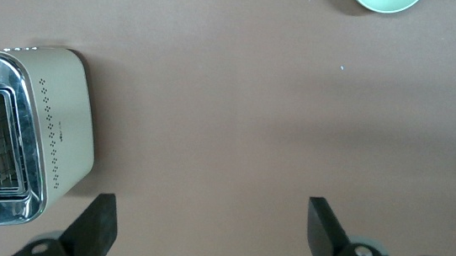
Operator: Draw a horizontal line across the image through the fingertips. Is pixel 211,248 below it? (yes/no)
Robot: Yes.
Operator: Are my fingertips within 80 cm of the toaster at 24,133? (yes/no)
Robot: Yes.
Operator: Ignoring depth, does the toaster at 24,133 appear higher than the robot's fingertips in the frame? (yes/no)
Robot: Yes.
